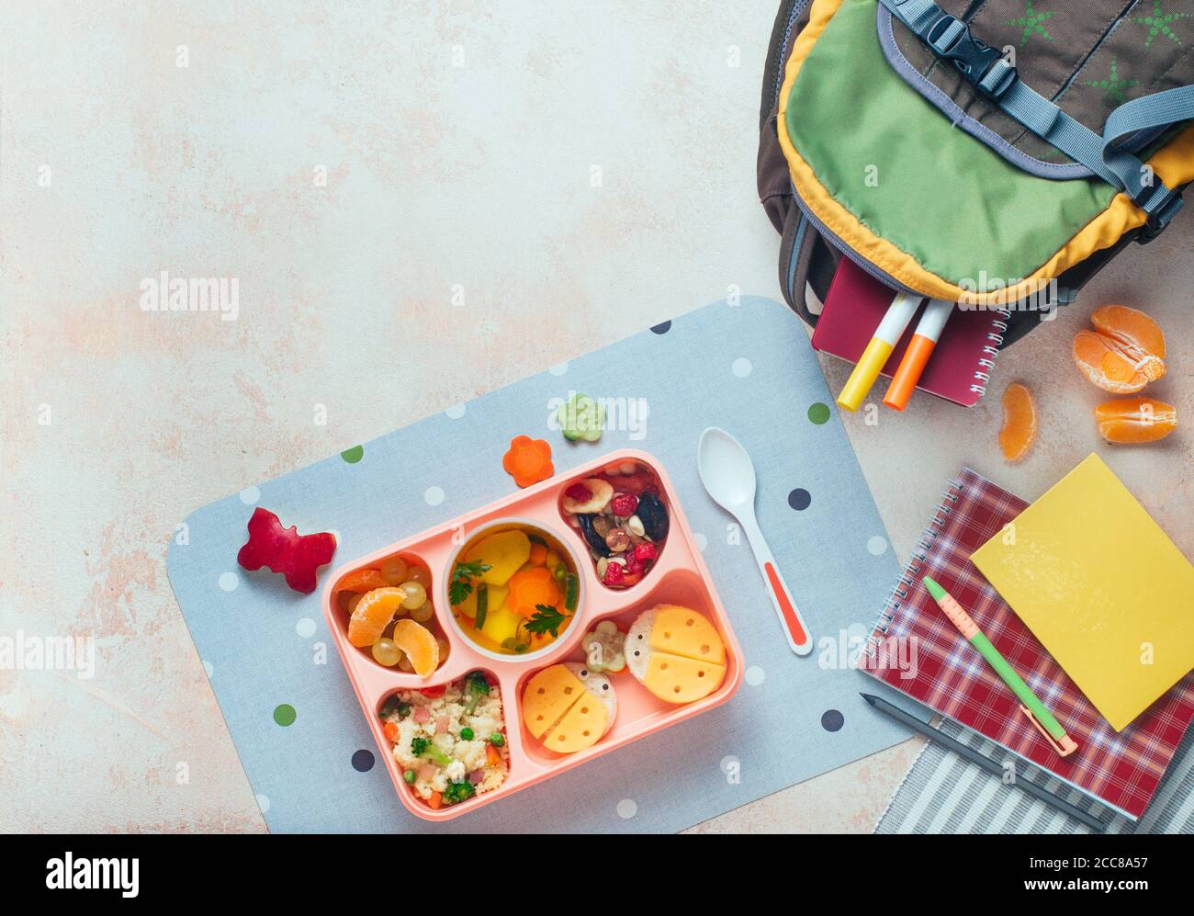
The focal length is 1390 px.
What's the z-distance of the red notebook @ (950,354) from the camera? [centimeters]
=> about 82.8 centimeters
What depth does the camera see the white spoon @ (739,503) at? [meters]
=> about 0.886 meters
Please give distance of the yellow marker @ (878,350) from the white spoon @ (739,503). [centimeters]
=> about 13.9 centimeters
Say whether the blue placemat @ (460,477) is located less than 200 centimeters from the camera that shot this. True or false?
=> true
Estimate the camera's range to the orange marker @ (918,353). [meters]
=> about 0.809 meters
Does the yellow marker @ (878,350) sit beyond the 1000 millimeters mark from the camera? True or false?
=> false
